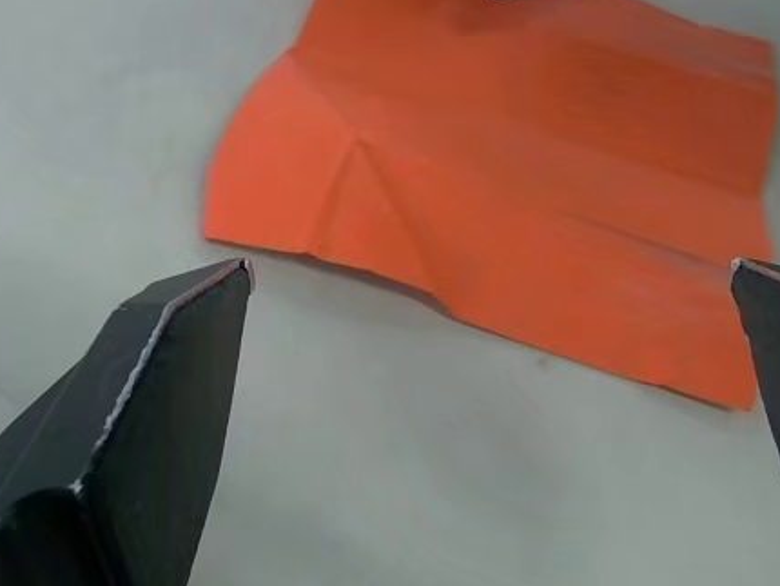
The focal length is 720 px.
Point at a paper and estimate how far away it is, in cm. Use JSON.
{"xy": [398, 156], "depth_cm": 17.5}
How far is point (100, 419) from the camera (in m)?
0.061
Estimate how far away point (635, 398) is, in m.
0.161
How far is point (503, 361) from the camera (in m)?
0.162
